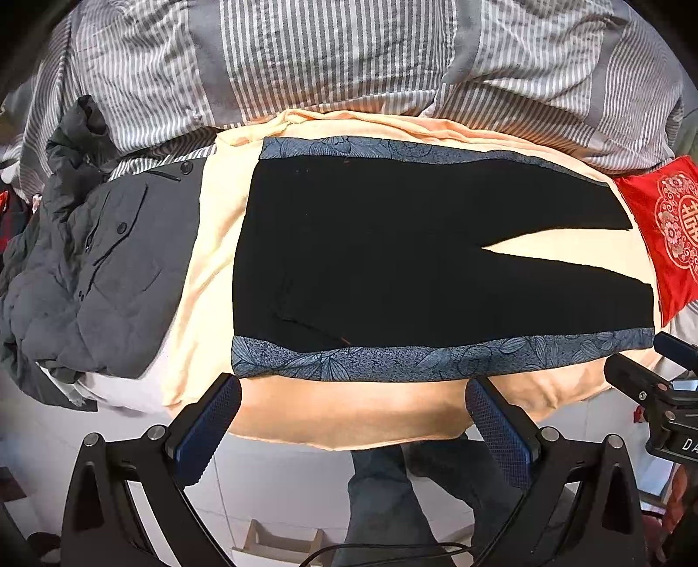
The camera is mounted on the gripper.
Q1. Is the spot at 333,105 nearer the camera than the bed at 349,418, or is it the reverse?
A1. The nearer one is the bed at 349,418.

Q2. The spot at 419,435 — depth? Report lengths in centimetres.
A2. It's 32.4cm away.

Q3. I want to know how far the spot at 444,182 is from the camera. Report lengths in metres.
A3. It's 0.367m away.

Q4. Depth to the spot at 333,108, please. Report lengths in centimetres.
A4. The depth is 38.4cm.

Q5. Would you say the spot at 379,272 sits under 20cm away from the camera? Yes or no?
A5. no

